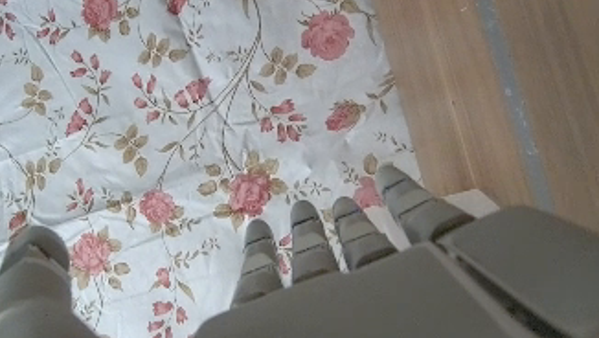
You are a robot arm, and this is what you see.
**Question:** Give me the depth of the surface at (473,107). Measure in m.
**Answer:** 0.313 m.

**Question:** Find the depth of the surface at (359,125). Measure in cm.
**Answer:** 52.6 cm.

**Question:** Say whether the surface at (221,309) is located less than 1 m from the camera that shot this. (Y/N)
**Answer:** Y.

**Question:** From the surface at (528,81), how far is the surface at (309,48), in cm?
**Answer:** 34.3 cm.

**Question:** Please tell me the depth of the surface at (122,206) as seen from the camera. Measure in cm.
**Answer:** 54.3 cm.

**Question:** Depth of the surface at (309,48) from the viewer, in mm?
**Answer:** 542 mm.

